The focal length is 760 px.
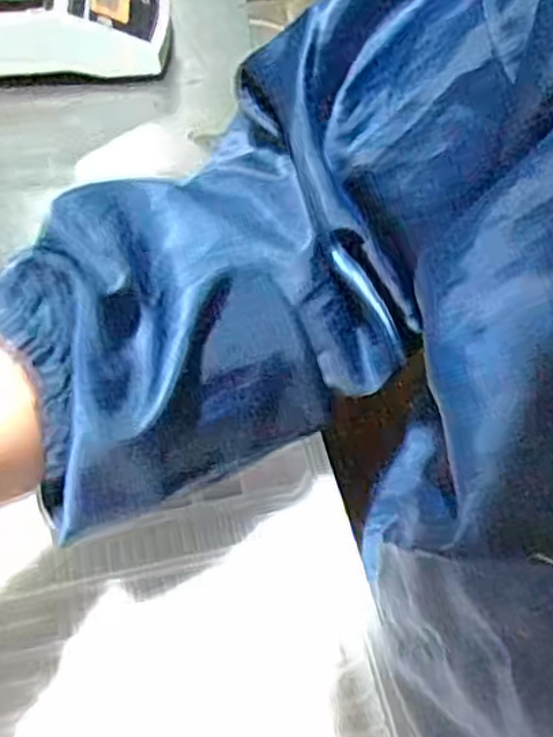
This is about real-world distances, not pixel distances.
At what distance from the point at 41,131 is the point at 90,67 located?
7.3 cm

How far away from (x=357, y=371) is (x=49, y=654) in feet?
0.694

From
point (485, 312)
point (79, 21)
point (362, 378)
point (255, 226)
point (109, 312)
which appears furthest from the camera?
point (79, 21)

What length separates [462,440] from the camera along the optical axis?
215mm

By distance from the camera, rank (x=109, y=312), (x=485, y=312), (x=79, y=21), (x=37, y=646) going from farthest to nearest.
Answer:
(x=79, y=21)
(x=37, y=646)
(x=109, y=312)
(x=485, y=312)

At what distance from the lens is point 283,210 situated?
1.003ft

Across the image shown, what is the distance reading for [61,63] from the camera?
68.1cm

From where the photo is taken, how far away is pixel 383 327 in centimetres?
33.1

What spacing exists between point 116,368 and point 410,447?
0.685 ft

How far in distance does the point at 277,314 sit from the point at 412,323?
0.069m

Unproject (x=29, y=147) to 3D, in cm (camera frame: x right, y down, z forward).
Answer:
(-22.9, -20.6, 70.4)

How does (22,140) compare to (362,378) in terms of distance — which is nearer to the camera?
(362,378)

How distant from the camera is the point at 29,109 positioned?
679 mm

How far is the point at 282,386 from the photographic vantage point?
31.3cm

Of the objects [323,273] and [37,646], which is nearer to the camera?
[323,273]

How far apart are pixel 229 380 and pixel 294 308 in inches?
1.53

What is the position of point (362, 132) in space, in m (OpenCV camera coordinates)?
(0.035, -0.095, 0.301)

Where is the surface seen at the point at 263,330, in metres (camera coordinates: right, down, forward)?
(-0.005, -0.015, 0.298)

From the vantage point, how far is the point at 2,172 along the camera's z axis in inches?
28.13

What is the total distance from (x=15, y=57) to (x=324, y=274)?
1.644 ft

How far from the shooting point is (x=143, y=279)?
0.910ft

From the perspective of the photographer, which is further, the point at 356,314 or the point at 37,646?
the point at 37,646

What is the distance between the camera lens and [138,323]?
27.5 centimetres
